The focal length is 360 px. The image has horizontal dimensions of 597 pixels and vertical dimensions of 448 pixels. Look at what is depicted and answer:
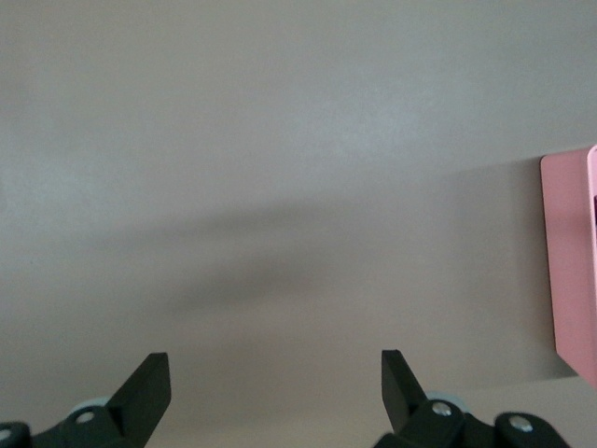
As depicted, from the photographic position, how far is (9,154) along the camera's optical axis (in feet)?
1.709

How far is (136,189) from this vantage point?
0.523m

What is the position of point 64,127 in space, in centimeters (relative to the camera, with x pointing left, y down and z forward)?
(33.8, -14.1, 51.3)

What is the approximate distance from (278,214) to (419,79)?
0.266 metres

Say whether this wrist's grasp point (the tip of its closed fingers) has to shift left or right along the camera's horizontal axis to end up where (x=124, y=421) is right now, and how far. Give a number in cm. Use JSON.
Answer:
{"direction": "left", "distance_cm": 4.5}

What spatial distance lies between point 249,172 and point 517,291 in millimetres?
427

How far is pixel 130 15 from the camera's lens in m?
0.487

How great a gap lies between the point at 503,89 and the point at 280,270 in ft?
1.301

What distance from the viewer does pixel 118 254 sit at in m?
0.538

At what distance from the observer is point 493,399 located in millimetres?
552

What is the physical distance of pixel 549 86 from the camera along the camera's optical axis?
481 mm

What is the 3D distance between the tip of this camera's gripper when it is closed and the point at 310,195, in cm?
36.7

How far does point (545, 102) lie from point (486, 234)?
0.194 metres

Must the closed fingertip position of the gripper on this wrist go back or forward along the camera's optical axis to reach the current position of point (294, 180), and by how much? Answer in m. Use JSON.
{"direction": "forward", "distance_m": 0.349}

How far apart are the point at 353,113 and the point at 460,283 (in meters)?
0.290

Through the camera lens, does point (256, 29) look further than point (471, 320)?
No

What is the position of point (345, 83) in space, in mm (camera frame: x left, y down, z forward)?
(-61, -193, 490)

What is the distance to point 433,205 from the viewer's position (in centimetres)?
51.1

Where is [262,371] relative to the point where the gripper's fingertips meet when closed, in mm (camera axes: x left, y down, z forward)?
(48, 167, 395)

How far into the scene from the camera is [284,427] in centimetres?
57.1

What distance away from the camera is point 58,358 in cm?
56.8

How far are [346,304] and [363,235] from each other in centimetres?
10.7

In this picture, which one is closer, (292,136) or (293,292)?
(292,136)

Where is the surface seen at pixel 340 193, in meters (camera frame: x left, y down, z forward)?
(-0.056, -0.045, 0.513)

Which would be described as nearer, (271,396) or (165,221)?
(165,221)
